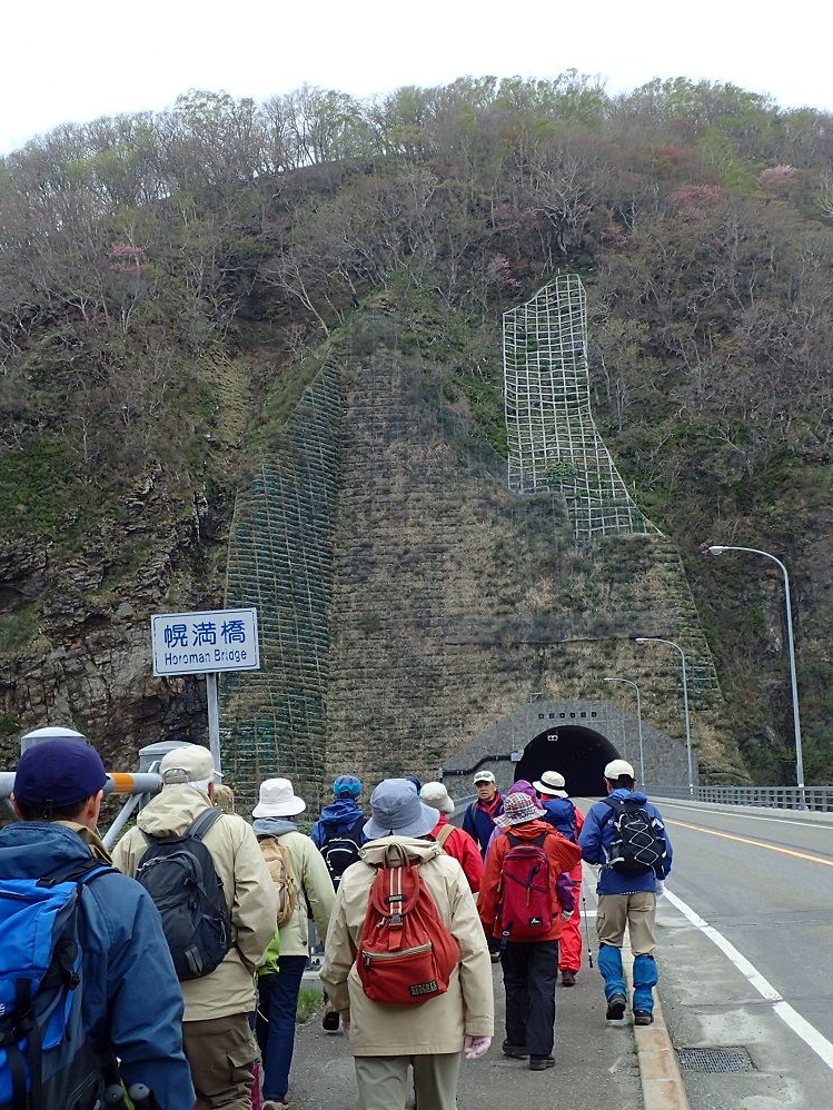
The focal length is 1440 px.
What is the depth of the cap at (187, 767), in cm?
528.0
